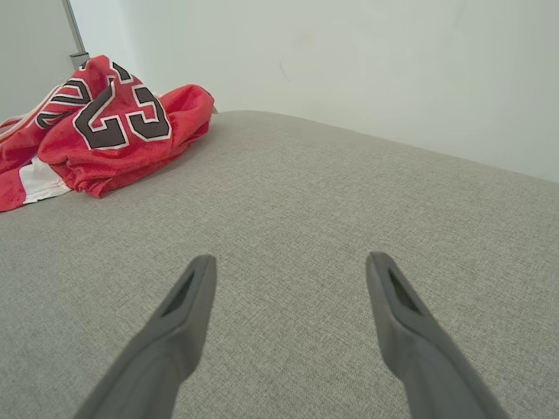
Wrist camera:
(1) So how far away from us is the garment @ column 98, row 131 in this picture, in cm?
Solution: 35.4 cm
(2) Say which is more distant from the camera: the point at column 17, row 369 or the point at column 473, row 344.
Solution: the point at column 17, row 369
(3) Find the distance between the point at column 56, row 154 and the camera. Answer in cm.
Solution: 36.8 cm
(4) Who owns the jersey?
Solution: The photo can't tell me who owns it.
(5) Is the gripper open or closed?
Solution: Open
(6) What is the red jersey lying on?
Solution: A grey fabric-like surface
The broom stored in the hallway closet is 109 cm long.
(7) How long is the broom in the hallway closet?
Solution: The broom is 109 cm long.
(8) I need to know: is the point at column 538, row 126 nearer the camera than the point at column 453, row 415 is?
Solution: no
